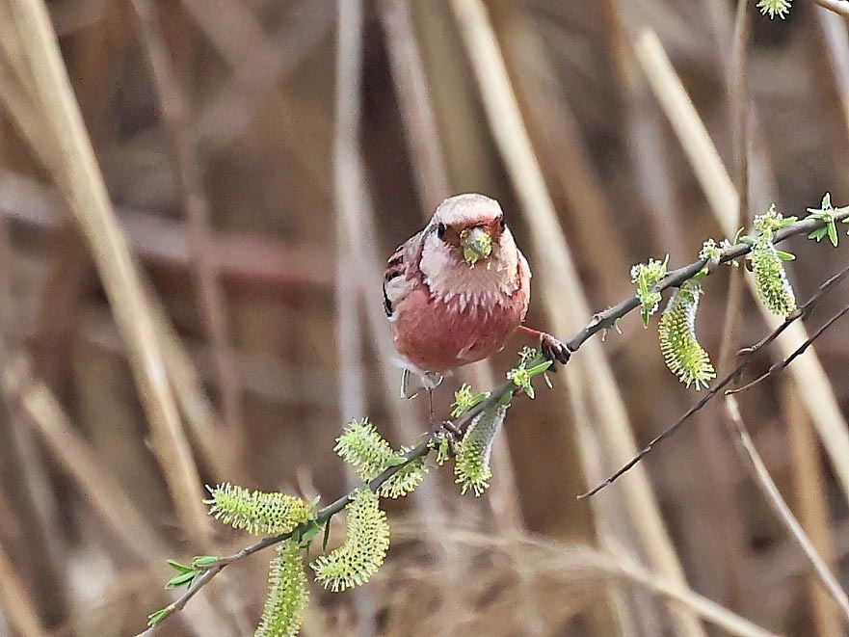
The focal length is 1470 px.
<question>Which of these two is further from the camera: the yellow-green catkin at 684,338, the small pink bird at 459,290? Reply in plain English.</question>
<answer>My answer is the small pink bird.</answer>
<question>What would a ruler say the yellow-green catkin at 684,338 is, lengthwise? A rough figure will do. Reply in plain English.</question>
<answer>About 3 cm.</answer>
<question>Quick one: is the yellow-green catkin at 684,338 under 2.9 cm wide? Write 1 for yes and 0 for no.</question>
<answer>1</answer>
